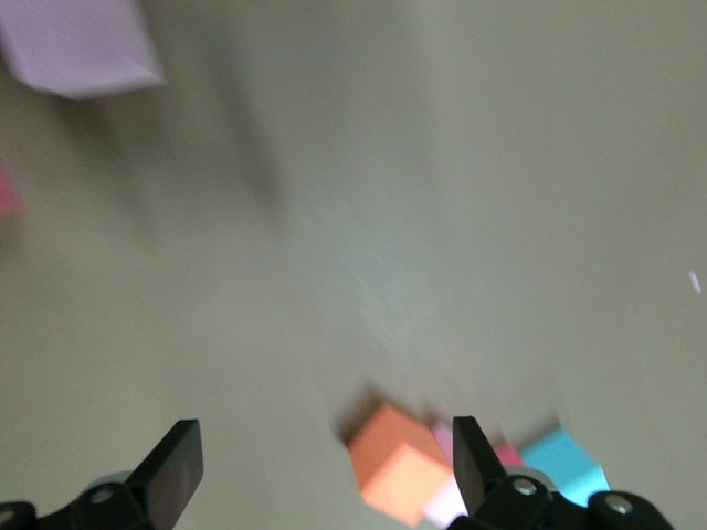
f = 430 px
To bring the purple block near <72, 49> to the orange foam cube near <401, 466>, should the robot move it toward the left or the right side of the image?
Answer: Right
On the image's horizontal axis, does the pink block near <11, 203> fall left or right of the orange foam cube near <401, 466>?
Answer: Left
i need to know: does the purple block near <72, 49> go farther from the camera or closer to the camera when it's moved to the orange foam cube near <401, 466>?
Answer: Farther
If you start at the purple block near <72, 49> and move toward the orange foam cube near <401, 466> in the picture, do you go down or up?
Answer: Down
